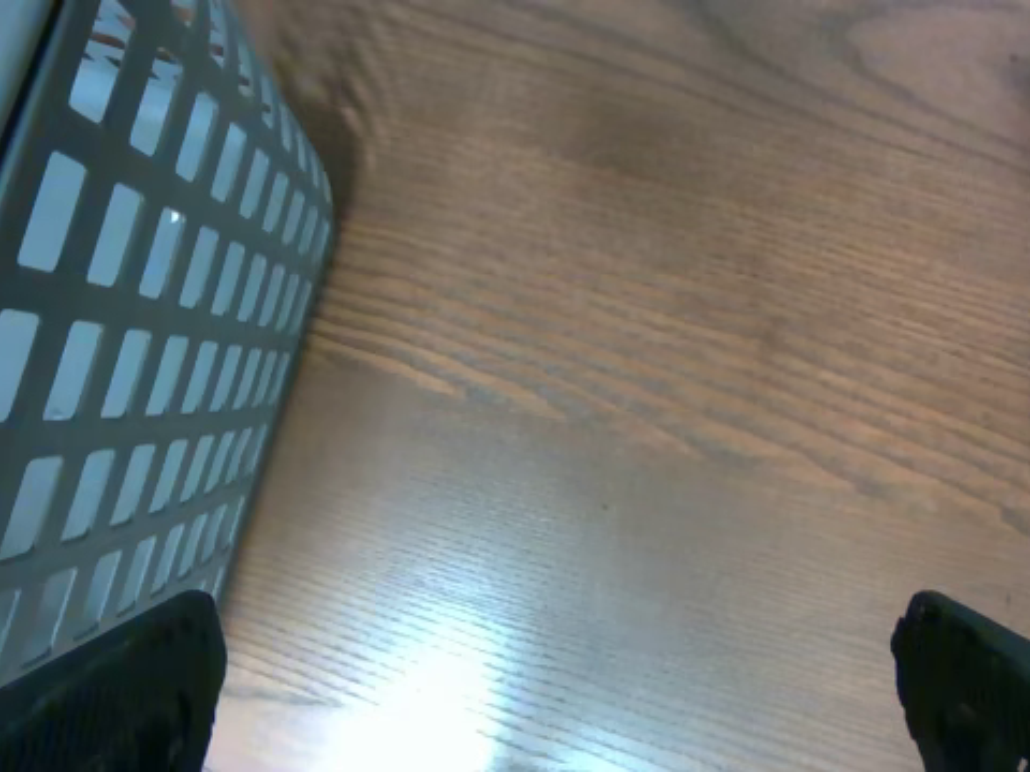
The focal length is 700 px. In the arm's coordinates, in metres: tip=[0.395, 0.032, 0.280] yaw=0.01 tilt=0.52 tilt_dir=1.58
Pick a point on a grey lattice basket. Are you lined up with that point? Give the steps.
Grey lattice basket: at (97, 200)
Going straight down, the gripper lands at: (548, 483)
Offset right in the image ~ -0.112 m
Offset up in the image ~ 0.083 m
Image right, in the arm's axes = (cos(yaw), sin(yaw)) = (cos(0.01), sin(0.01)) = (1.000, 0.010)
Image up, in the arm's axes = (-sin(yaw), cos(yaw)) = (-0.010, 1.000)
Move = offset right * image right + offset up * image up = -0.112 * (1.000, 0.010) + 0.083 * (-0.010, 1.000) = (-0.113, 0.082) m
New position = tip + move = (0.395, 0.032) + (-0.113, 0.082) = (0.282, 0.114) m
Length of the move = sqrt((-0.113)**2 + 0.082**2) = 0.140 m
Lined up (within 0.02 m)? 0.140 >= 0.02, so no
